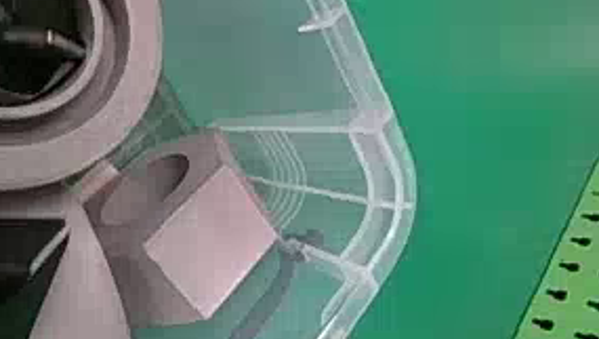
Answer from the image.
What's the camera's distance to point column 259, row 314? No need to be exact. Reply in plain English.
About 202 mm from the camera.

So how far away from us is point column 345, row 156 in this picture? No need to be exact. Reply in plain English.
The camera is 204 mm from point column 345, row 156.

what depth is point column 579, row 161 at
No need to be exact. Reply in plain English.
Point column 579, row 161 sits about 729 mm away.

